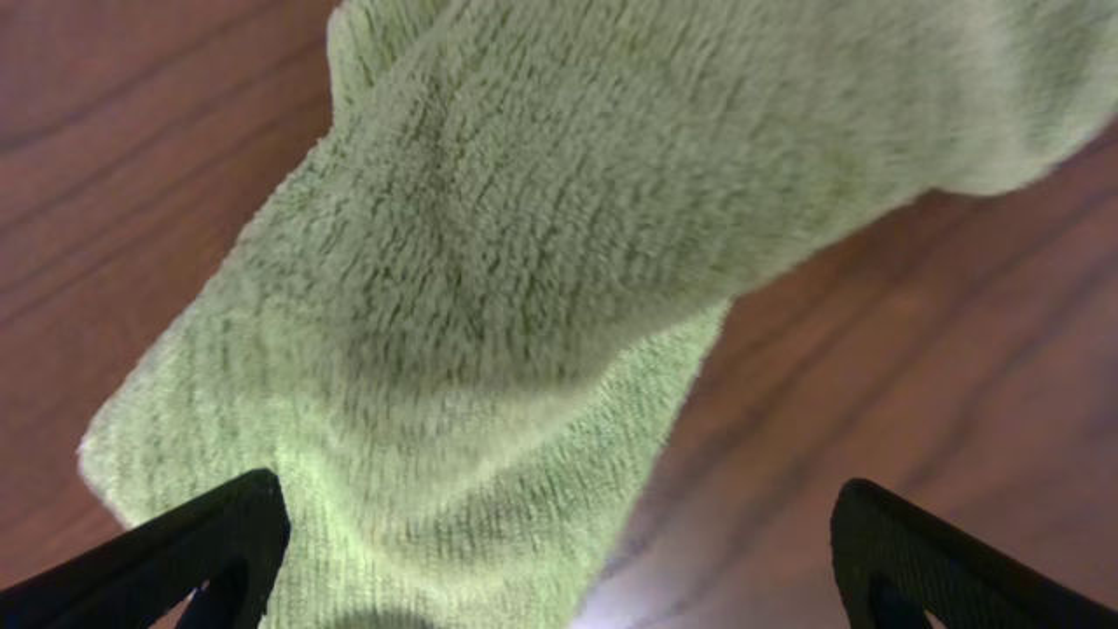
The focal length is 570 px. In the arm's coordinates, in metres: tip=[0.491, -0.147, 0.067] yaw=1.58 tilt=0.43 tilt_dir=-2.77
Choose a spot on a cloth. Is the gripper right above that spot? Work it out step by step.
Cloth: pixel (587, 163)
Where the gripper would land: (587, 440)
Gap right in the picture ≈ 0.004 m
Gap up in the picture ≈ 0.062 m
Picture right, in the arm's axes = (cos(yaw), sin(yaw)) = (cos(1.58), sin(1.58)) = (-0.009, 1.000)
Picture up, in the arm's axes = (-sin(yaw), cos(yaw)) = (-1.000, -0.009)
Move = gap right × picture right + gap up × picture up = 0.004 × (-0.009, 1.000) + 0.062 × (-1.000, -0.009) = (-0.062, 0.003) m
Target = tip + move = (0.491, -0.147) + (-0.062, 0.003) = (0.429, -0.144) m
Length of the move = √((-0.062)² + 0.003²) = 0.062 m
Lined up (within 0.02 m)? 0.062 ≥ 0.02, so no
